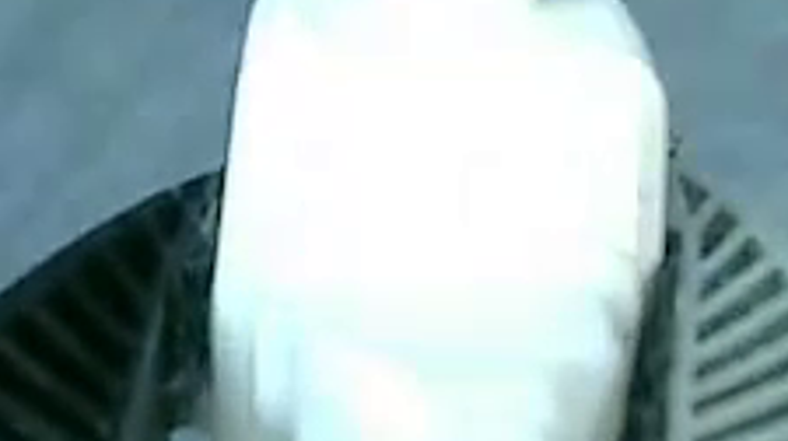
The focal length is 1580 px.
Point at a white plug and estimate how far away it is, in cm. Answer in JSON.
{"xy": [443, 194], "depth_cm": 11.2}
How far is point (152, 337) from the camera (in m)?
0.111
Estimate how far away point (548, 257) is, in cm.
11.1
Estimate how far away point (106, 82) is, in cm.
22.2
